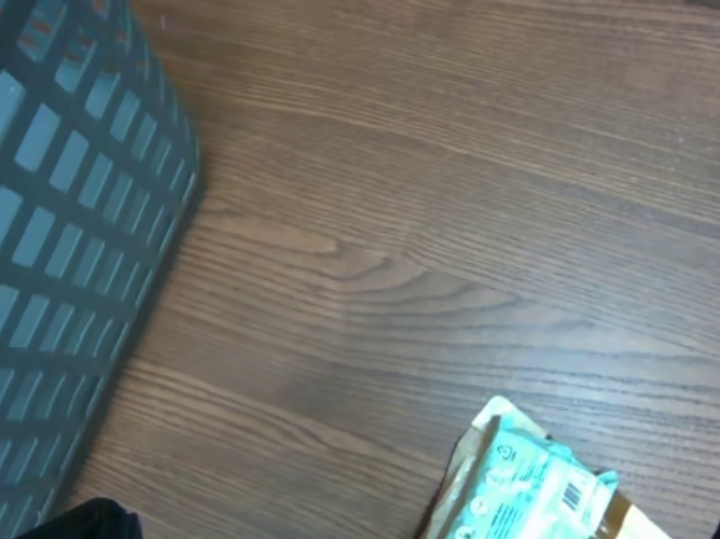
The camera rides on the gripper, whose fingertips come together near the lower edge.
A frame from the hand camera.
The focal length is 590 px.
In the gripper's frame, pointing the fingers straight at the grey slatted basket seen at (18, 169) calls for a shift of 156 mm to the left and 27 mm up.
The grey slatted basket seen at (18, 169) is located 227 mm from the end effector's fingertips.
